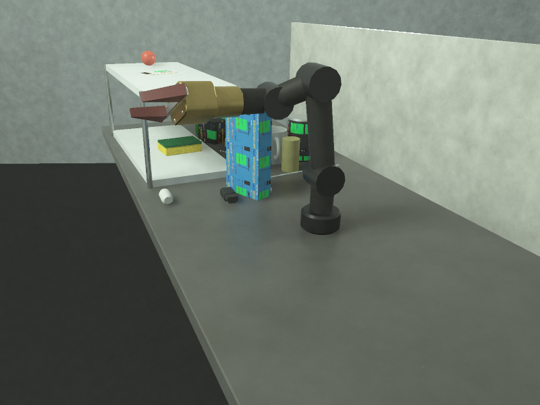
I want to know how far the box at (x=249, y=154) is from the camera. -> 37.4 inches
How far off is the card at (x=157, y=73) from the plug at (x=165, y=196)? -> 16.1 inches
The cylinder at (x=290, y=154) or the plug at (x=165, y=196), farther from camera? -> the cylinder
How far does pixel (x=368, y=106) lie from the point of view of this shot? -> 52.2 inches
